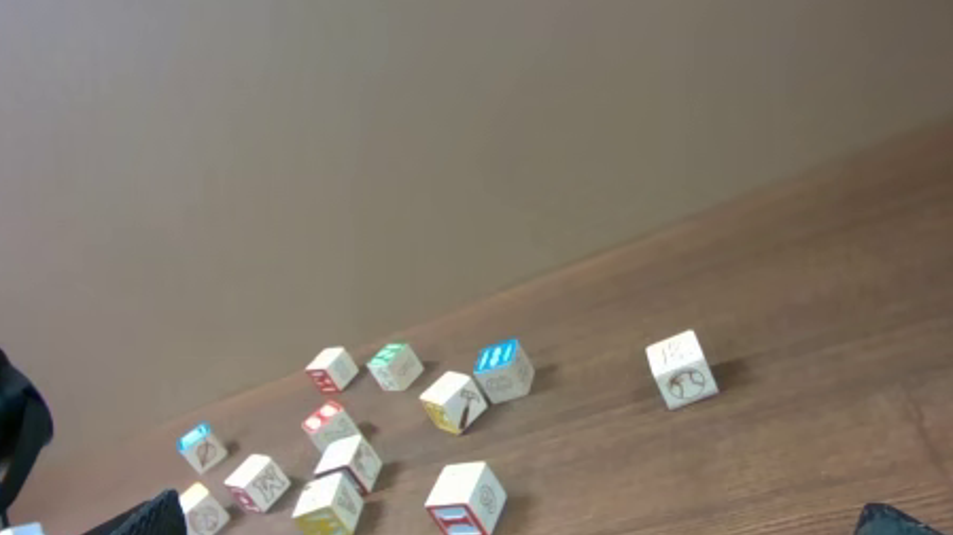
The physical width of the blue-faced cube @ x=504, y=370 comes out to 4cm.
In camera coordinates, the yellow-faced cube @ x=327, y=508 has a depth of 42cm.
